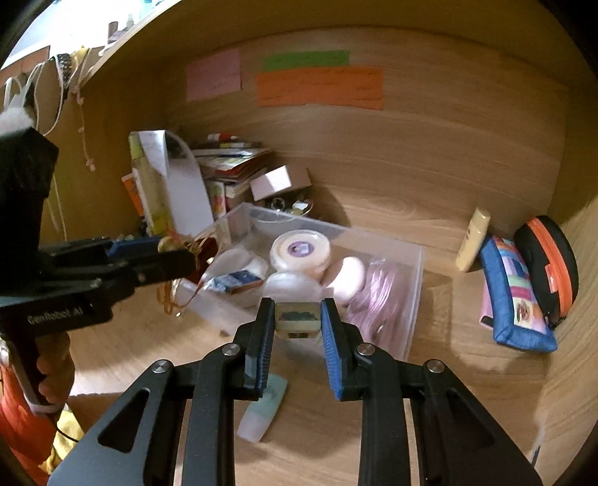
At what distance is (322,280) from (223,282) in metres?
0.103

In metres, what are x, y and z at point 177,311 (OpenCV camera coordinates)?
(-0.161, 0.090, 0.267)

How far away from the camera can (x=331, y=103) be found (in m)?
0.300

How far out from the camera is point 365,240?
0.268m

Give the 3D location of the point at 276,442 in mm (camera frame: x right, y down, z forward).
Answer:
(-19, 172, 145)

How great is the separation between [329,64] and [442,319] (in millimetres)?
380

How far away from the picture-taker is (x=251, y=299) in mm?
225

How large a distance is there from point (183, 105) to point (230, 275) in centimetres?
41.0

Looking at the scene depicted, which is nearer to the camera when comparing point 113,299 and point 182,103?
point 113,299

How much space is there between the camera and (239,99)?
0.349 m

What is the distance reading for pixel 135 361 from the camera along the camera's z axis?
20.0cm

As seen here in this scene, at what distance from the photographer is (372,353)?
74 mm

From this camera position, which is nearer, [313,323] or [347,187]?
[313,323]

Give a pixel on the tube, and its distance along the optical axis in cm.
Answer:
(263,407), 16.4 cm

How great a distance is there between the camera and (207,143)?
38.5 centimetres

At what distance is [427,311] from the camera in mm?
252

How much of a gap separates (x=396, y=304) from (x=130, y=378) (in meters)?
0.303

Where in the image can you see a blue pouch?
[515, 296]
